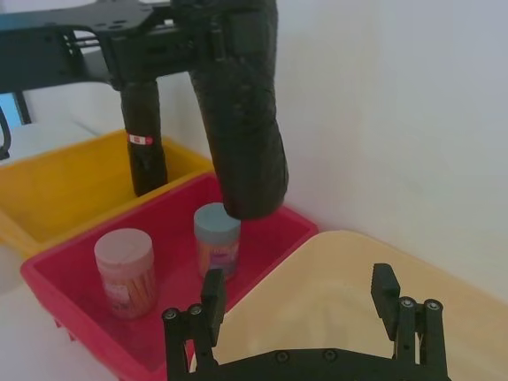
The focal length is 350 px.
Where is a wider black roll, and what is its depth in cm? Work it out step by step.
Pixel: (234, 90)
Edge pixels: (202, 112), (275, 108)
Apparent size = sqrt((275 - 202)**2 + (112 - 108)**2) = 73 px
True size ~ 4.2 cm
Depth = focal length * true size / apparent size = 350 * 4.2 / 73 = 20.1 cm
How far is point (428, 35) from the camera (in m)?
0.273
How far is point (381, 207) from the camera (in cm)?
36.6
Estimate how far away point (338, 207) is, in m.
0.397
